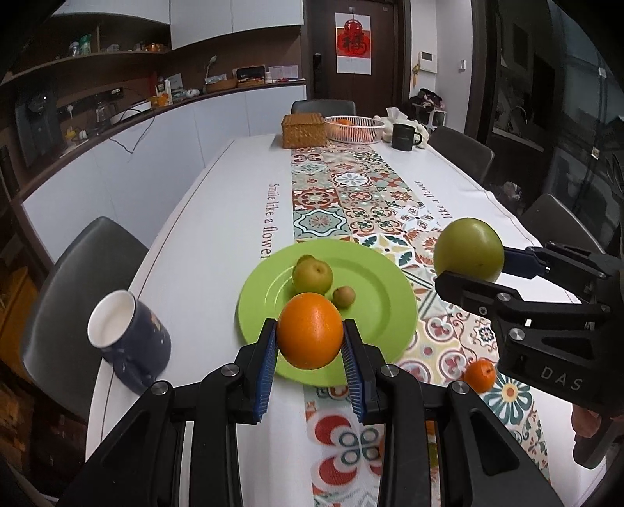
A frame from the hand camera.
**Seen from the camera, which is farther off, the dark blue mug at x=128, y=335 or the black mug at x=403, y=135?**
The black mug

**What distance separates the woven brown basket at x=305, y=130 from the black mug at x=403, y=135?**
14.1 in

